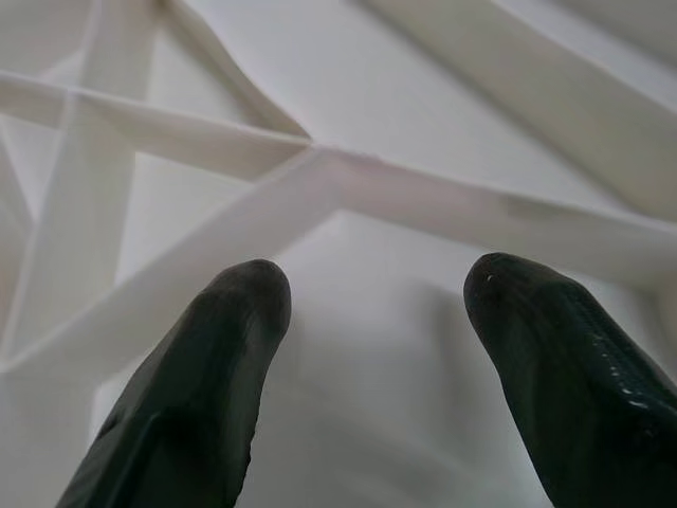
Please compare point (349, 93) and point (336, 397) and say which is nearer to the camera. Answer in a sentence.

Measured from the camera, the closer of point (349, 93) and point (336, 397) is point (336, 397).

i need the depth for point (227, 82)
(Unit: inches) Roughly is fine. Answer in a sentence.

The estimated depth of point (227, 82) from the camera is 6 inches.

is point (410, 167) nearer to camera compared to point (251, 313)
Reply YES or NO.

NO

Taking depth into account, what's the distance between point (251, 313) and point (227, 82), in inches? Roughly is fine. Answer in a sentence.

The distance separating point (251, 313) and point (227, 82) is roughly 4 inches.

camera to point (608, 230) distance pls
(Unit: inches) Roughly is fine. Answer in a sentence.

Point (608, 230) sits 4 inches from the camera.

Tell me how far into the scene point (392, 414) sits, measured from the camera. (Unit: inches) Roughly is fine. Answer in a sentence.

Point (392, 414) is at a depth of 4 inches.

What is the distance between point (349, 93) and point (608, 230), measured point to point, in inches? Roughly is fine. Answer in a sentence.

Point (608, 230) lies at a distance from point (349, 93) of about 4 inches.

